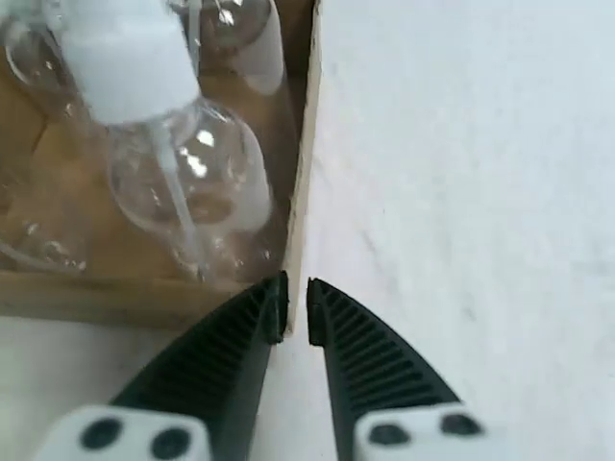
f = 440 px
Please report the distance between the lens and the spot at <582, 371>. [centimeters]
16.5 cm.
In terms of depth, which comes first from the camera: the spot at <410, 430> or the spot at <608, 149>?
The spot at <410, 430>.
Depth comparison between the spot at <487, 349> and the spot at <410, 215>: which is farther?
The spot at <410, 215>.
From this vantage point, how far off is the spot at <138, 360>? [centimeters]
18.6 cm.
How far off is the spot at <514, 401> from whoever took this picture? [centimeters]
16.3 cm.
